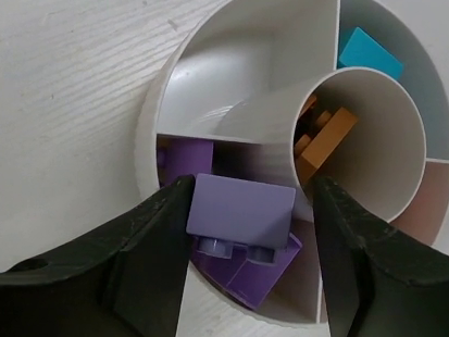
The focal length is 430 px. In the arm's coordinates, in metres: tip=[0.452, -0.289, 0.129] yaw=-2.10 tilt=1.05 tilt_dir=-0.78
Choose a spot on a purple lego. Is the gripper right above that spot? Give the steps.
Purple lego: pixel (235, 211)
Where the gripper would land: (251, 184)
Offset right in the picture ≈ -0.010 m
Offset up in the picture ≈ -0.008 m
Picture right, in the arm's axes = (cos(yaw), sin(yaw)) = (cos(-2.10), sin(-2.10)) = (-0.505, -0.863)
Picture up, in the arm's axes = (-sin(yaw), cos(yaw)) = (0.863, -0.505)
Move = offset right · picture right + offset up · picture up = -0.010 · (-0.505, -0.863) + (-0.008) · (0.863, -0.505) = (-0.002, 0.013) m
Goal = tip + move = (0.452, -0.289) + (-0.002, 0.013) = (0.450, -0.276) m
Length of the move = √((-0.002)² + 0.013²) = 0.013 m
Lined up (within 0.02 m)? 0.013 < 0.02, so yes
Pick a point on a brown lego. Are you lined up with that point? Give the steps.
Brown lego: pixel (344, 121)
Where the gripper would land: (251, 184)
Offset right in the picture ≈ 0.048 m
Offset up in the picture ≈ 0.027 m
Picture right, in the arm's axes = (cos(yaw), sin(yaw)) = (cos(-2.10), sin(-2.10)) = (-0.505, -0.863)
Picture up, in the arm's axes = (-sin(yaw), cos(yaw)) = (0.863, -0.505)
Move = offset right · picture right + offset up · picture up = 0.048 · (-0.505, -0.863) + 0.027 · (0.863, -0.505) = (-0.001, -0.055) m
Goal = tip + move = (0.452, -0.289) + (-0.001, -0.055) = (0.451, -0.344) m
Length of the move = √((-0.001)² + (-0.055)²) = 0.055 m
Lined up (within 0.02 m)? 0.055 ≥ 0.02, so no
